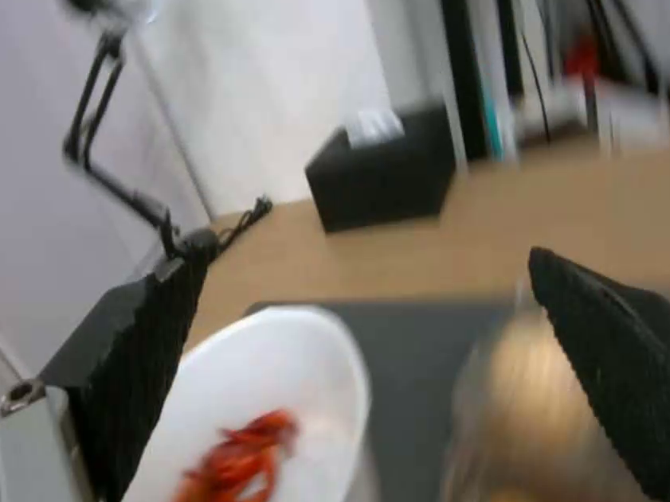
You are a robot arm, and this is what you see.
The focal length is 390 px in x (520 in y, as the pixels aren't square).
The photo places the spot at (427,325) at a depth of 39.7 cm.
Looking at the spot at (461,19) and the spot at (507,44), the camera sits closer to the spot at (461,19).
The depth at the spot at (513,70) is 117.4 cm.
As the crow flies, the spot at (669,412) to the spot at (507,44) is 126.3 cm.
